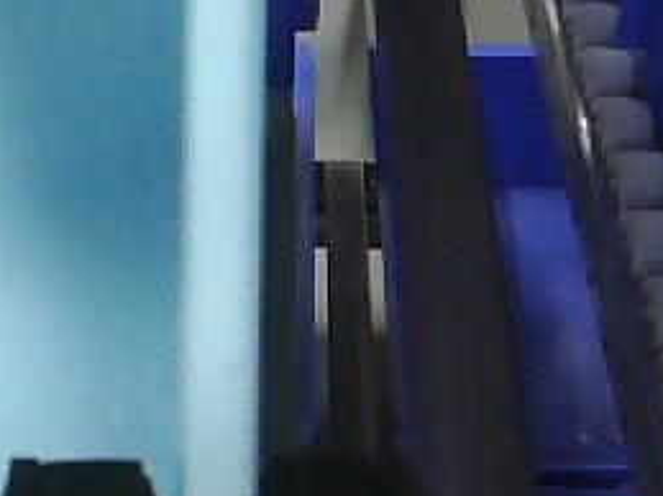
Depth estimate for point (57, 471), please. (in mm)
104
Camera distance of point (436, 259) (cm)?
46.0
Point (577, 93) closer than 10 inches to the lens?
No.
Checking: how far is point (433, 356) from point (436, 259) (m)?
0.047
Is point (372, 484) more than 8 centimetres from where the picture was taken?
Yes.
